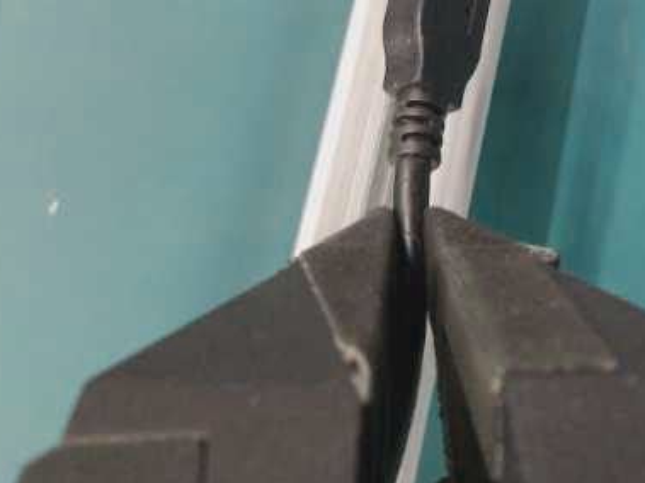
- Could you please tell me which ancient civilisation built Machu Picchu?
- The Inca
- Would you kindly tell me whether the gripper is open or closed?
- Nearly closed, with a narrow gap
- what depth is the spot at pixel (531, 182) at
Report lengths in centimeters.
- The camera's distance to the spot at pixel (531, 182) comes out to 23.1cm.
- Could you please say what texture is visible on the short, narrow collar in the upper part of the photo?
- Raised rings or ridges
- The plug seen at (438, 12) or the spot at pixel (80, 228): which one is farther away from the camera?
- Of the plug seen at (438, 12) and the spot at pixel (80, 228), the camera is farther from the spot at pixel (80, 228).
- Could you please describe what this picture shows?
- Two dark gripper jaws are around a black cable with a connector at its upper end, in front of a pale strip and a teal background.
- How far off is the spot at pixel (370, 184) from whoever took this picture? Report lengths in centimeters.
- Relative to the camera, the spot at pixel (370, 184) sits at a depth of 20.2cm.
